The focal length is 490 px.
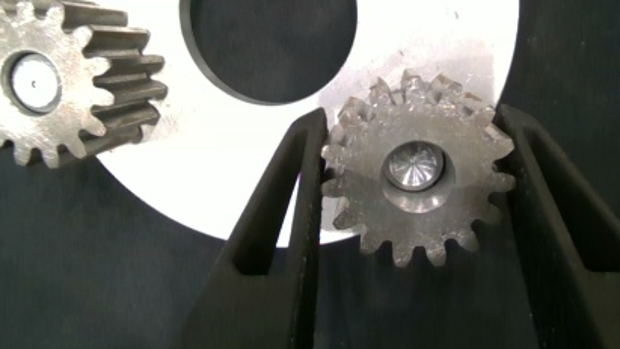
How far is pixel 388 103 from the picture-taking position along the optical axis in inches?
3.75

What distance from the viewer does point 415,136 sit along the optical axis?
9.6cm

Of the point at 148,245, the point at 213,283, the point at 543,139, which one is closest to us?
the point at 213,283

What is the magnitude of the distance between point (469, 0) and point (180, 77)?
0.084 m

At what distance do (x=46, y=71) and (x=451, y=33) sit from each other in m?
0.102

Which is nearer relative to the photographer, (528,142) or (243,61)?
(528,142)

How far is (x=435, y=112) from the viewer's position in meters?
0.094

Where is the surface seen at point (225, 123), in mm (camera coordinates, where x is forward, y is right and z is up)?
(146, -24, 15)

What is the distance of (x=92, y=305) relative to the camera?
0.181m

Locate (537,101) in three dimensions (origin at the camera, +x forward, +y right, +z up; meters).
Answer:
(0.134, 0.066, 0.021)

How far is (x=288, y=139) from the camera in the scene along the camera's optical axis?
112mm

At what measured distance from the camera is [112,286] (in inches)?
6.99

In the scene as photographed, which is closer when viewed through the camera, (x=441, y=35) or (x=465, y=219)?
(x=465, y=219)

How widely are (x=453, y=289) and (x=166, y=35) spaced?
116 mm

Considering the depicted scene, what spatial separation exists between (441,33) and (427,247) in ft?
0.195

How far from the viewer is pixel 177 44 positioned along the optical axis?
5.63 inches

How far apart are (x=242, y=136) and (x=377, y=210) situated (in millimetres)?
58

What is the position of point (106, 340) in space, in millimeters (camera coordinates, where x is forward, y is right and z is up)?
(184, -71, -58)

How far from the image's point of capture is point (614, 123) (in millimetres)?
131

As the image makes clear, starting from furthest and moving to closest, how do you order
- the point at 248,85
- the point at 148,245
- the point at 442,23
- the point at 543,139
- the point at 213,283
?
the point at 148,245, the point at 248,85, the point at 442,23, the point at 543,139, the point at 213,283

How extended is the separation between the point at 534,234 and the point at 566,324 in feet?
0.063

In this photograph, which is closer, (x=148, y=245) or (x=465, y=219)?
(x=465, y=219)

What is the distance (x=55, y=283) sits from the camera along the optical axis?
0.182 metres
